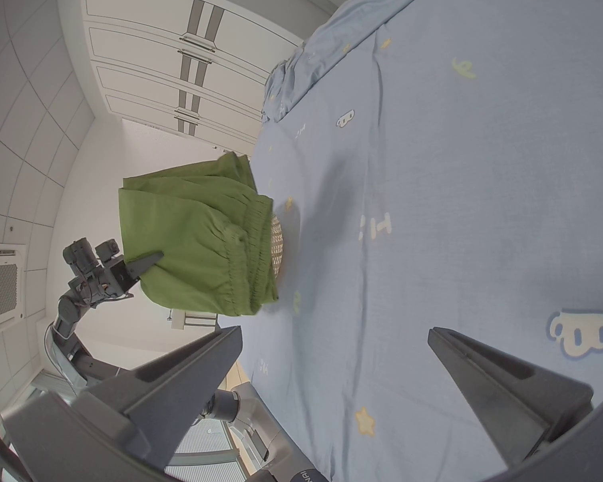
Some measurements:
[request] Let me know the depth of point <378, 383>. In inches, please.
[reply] Looks like 7.6 in.
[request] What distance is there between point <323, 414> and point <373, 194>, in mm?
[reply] It's about 324 mm.
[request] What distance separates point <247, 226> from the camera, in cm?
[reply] The camera is 31.1 cm from point <247, 226>.
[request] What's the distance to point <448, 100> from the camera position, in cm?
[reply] The camera is 17.1 cm from point <448, 100>.
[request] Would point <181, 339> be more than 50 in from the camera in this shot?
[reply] yes
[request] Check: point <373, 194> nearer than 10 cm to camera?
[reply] no
